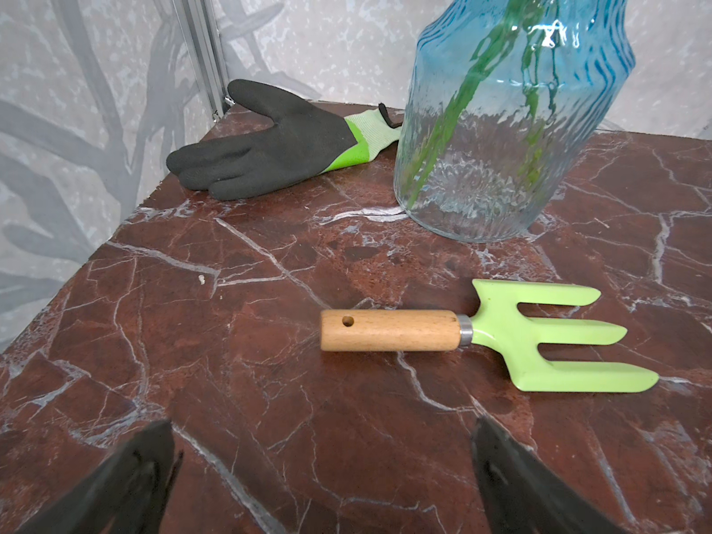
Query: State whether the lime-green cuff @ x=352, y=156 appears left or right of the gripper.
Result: Compared with the jaws, the lime-green cuff @ x=352, y=156 is off to the right.
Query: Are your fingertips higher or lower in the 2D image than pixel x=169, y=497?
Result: In the 2D image, the fingertips appear higher than pixel x=169, y=497.
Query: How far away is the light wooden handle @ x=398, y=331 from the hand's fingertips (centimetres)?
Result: The distance from the fingertips to the light wooden handle @ x=398, y=331 is 8.6 centimetres.
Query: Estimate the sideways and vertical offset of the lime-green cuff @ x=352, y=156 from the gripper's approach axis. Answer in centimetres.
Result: To center the lime-green cuff @ x=352, y=156 on the tool axis, the gripper moves 3.2 centimetres right and 4.4 centimetres up.
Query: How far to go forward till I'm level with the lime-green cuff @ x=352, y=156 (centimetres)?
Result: The gripper's remaining advance to be level with the lime-green cuff @ x=352, y=156 is 24.6 centimetres.
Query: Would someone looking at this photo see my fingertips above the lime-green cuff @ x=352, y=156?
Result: No.
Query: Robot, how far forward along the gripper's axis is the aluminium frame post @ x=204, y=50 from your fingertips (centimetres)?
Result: Along the gripper's pointing direction, the aluminium frame post @ x=204, y=50 lies ahead of the fingertips by 39.1 centimetres.
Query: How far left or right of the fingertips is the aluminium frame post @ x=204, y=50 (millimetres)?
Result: To line the gripper up with the aluminium frame post @ x=204, y=50, it needs to move 146 millimetres left.
